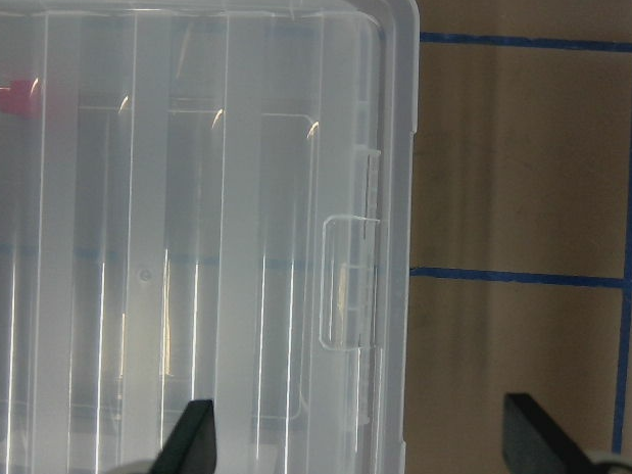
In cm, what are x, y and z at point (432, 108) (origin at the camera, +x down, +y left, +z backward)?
(-13.0, -11.8, -48.1)

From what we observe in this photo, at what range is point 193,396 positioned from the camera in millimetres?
483

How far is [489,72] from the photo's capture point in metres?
0.48

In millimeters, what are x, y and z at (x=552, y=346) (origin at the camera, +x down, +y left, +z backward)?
(111, -240, -479)

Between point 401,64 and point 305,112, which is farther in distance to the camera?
point 305,112

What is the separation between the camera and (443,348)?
48.2 centimetres

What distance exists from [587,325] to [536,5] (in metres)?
0.33

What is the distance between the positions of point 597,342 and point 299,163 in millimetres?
353

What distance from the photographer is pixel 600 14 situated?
1.561ft

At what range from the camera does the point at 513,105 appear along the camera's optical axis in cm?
47.9

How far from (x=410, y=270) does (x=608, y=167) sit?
0.23 meters

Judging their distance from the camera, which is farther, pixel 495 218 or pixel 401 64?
pixel 495 218

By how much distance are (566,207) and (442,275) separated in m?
0.14

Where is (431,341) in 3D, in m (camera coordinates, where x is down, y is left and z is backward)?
(0.107, -0.117, -0.483)

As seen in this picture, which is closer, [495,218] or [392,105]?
[392,105]

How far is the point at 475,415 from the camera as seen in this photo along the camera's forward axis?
18.96 inches

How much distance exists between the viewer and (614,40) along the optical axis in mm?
476

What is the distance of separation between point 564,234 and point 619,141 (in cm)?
11.0

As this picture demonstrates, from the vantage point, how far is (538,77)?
478 millimetres

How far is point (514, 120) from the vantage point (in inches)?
18.87

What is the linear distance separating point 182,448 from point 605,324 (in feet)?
1.60
